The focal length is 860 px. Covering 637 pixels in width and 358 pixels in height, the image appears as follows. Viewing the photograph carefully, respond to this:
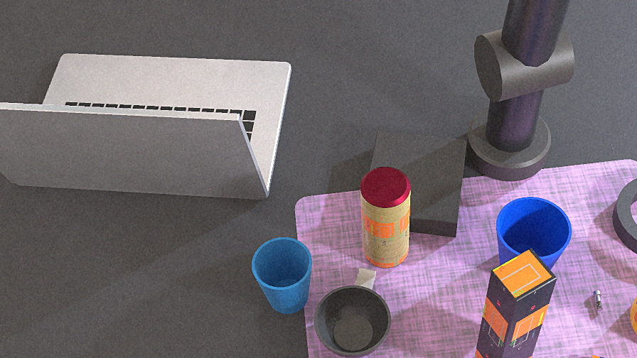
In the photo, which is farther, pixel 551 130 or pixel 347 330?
pixel 551 130

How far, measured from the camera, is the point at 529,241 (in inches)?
39.00

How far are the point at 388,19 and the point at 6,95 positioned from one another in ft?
1.803

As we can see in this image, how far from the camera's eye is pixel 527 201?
945mm

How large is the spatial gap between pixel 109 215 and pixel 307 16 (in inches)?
16.33

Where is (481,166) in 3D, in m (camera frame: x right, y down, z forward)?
(0.200, -0.015, 1.050)

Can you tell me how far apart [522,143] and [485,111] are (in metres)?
0.074

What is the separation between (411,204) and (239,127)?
0.241 meters

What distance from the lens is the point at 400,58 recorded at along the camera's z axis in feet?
3.893

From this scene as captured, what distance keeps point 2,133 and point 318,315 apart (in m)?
0.405

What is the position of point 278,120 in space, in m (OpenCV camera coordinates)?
(-0.053, -0.077, 1.121)

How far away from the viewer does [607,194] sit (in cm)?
103.3

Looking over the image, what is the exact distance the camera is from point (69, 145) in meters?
0.970

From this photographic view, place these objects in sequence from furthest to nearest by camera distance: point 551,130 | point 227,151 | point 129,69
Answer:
point 129,69
point 551,130
point 227,151

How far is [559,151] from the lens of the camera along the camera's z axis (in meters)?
1.075

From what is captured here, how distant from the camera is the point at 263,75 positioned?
116.9 centimetres

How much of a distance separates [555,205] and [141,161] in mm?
469

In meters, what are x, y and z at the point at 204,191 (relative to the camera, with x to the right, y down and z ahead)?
(-0.140, 0.015, 1.056)

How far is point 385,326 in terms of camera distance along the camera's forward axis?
3.042 feet

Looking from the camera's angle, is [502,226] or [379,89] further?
[379,89]

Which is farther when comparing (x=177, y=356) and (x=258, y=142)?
(x=258, y=142)

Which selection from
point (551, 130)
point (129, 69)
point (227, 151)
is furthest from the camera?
point (129, 69)

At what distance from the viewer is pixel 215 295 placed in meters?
0.989
